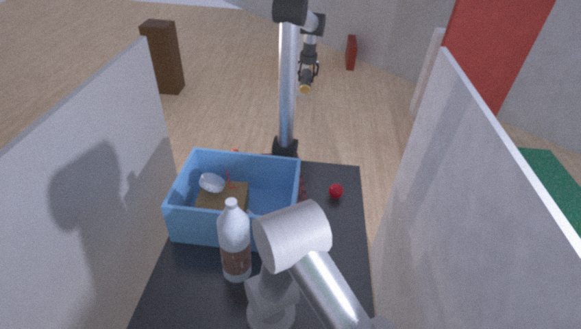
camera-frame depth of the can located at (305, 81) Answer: Approximately 1.53 meters.
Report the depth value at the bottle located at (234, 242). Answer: Maybe 0.89 meters.
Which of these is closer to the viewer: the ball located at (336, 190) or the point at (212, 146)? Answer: Pretty sure it's the ball located at (336, 190).
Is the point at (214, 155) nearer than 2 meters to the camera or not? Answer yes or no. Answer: Yes
